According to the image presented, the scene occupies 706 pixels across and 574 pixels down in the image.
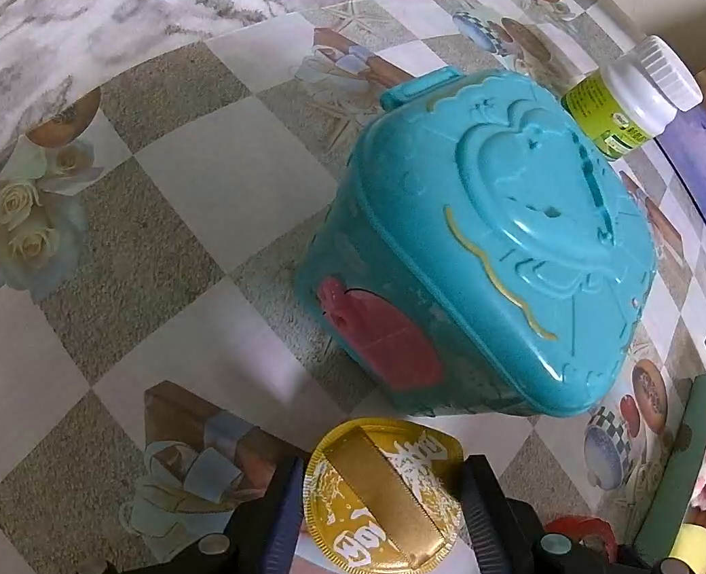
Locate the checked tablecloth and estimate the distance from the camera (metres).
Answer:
[43,328], 0.115 metres

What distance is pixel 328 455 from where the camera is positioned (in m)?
0.110

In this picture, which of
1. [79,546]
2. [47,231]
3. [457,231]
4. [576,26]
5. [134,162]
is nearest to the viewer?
[457,231]

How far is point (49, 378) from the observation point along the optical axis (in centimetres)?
11.0

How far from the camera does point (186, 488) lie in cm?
11.5

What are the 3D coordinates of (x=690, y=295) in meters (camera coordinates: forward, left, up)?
(0.265, -0.279, 0.007)

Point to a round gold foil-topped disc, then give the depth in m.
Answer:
[382,501], 0.104 m

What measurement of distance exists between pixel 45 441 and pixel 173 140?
123mm

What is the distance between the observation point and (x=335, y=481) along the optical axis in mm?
106

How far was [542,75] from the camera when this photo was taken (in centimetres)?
27.6

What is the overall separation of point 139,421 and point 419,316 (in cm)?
9.6

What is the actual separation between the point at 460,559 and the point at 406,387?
0.269ft

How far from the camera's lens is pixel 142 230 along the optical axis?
0.138 m

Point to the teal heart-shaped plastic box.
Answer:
(484,253)

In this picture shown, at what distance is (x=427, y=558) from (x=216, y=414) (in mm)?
81

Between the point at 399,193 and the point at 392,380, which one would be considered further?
the point at 392,380

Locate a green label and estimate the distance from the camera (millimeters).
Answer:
(597, 109), 215 millimeters

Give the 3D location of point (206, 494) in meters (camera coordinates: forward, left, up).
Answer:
(0.116, 0.049, -0.065)

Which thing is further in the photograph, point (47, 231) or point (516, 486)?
point (516, 486)

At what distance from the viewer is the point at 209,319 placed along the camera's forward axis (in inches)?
5.38

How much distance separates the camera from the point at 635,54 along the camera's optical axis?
18.1 cm
